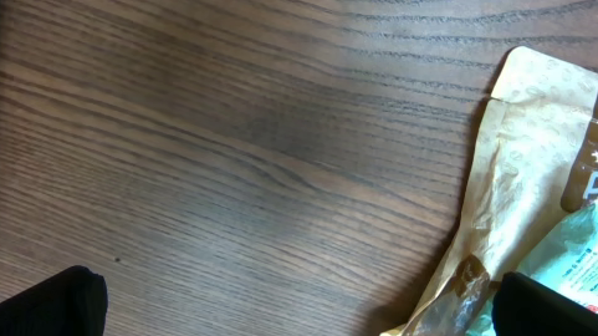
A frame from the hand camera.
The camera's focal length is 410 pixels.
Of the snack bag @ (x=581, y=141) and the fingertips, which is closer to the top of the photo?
The snack bag @ (x=581, y=141).
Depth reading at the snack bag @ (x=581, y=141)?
Approximately 18.8 cm.
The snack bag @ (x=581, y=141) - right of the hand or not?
Yes.
